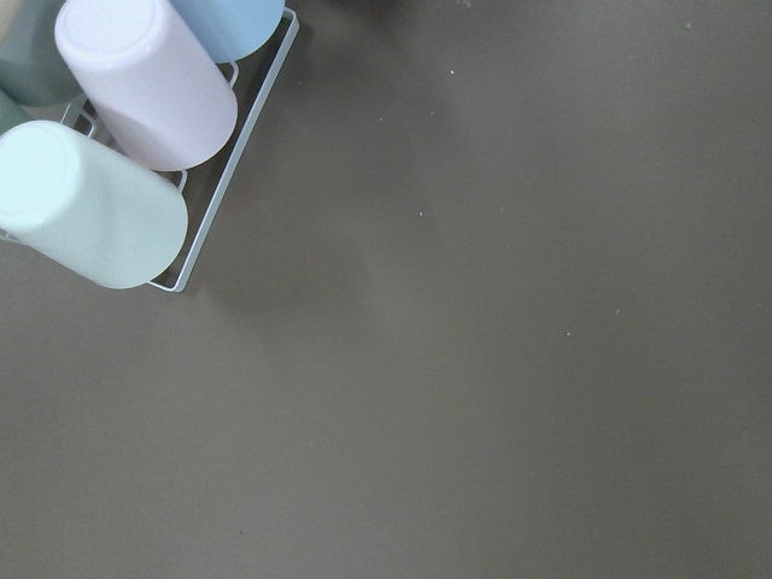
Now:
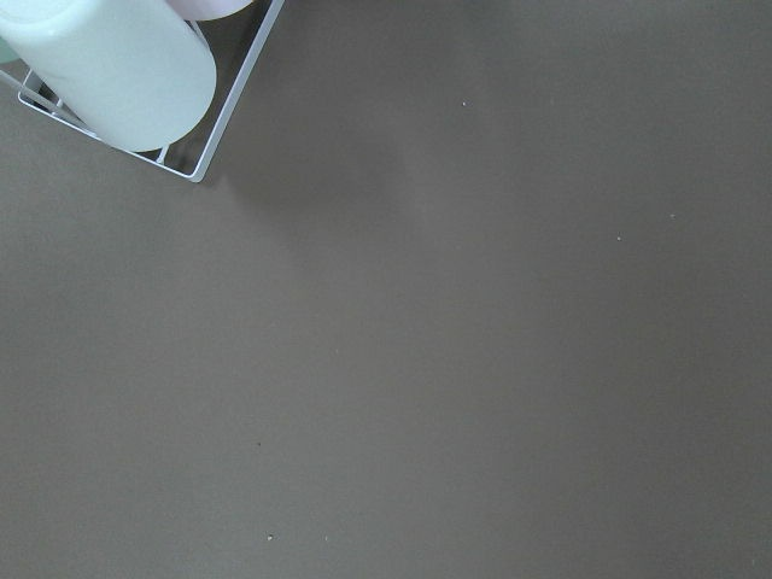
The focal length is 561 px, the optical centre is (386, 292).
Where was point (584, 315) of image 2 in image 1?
[537, 405]
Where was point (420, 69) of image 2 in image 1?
[380, 183]
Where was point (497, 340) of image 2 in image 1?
[457, 431]
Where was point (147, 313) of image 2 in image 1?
[136, 413]
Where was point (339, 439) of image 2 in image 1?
[314, 527]
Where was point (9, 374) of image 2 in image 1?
[11, 473]
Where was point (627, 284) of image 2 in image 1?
[576, 375]
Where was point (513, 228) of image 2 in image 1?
[469, 326]
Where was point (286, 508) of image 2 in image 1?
out of view
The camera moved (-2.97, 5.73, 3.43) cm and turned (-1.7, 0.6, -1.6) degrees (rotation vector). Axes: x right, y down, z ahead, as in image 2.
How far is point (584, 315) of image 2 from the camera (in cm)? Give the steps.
Match in image 1: (537, 405)
Lens distortion: small
Without the rotation = (537, 405) rotated by (1.7, -0.6, 1.6) degrees = (527, 392)
Disparity in y = 392 - 315 = 77 px
Pixels from centre = 392 - 292 = 100 px
Depth = (focal length · move down - pixels from centre · move ahead) / disparity = (561 · 5.73 - 100 · 3.43) / 77 = (3214.53 - 343) / 77 = 2871.53 / 77 = 37.3 cm
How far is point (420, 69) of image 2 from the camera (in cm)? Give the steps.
Match in image 1: (380, 183)
Lens distortion: small
Without the rotation = (380, 183) rotated by (1.7, -0.6, 1.6) degrees = (377, 165)
Disparity in y = 165 - 69 = 96 px
Pixels from centre = 165 - 292 = -127 px
Depth = (focal length · move down - pixels from centre · move ahead) / disparity = (561 · 5.73 - (-127) · 3.43) / 96 = (3214.53 - (-435.61)) / 96 = 3650.14 / 96 = 38.0 cm
